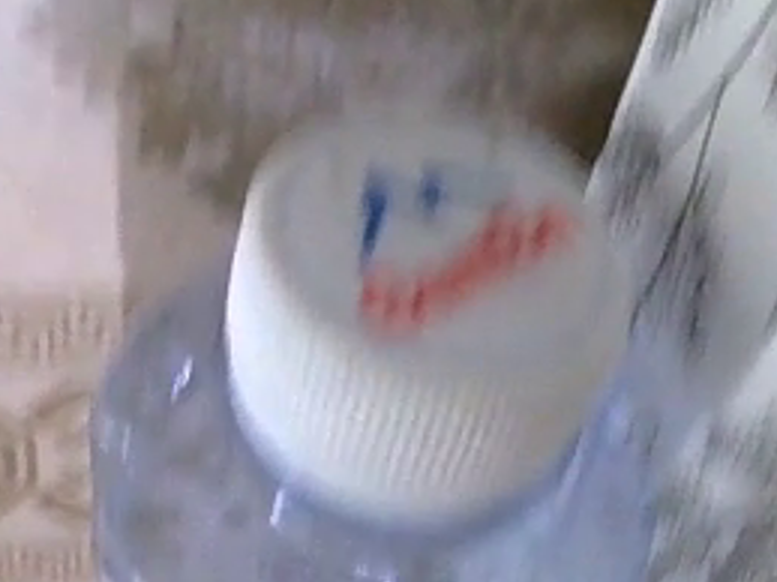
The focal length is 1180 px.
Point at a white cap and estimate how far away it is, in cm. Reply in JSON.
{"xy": [427, 307], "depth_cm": 8.7}
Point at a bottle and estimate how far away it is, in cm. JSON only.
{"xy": [367, 457], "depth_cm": 8.8}
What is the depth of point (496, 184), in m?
0.09
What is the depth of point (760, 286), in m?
0.10
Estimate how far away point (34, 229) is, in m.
0.13
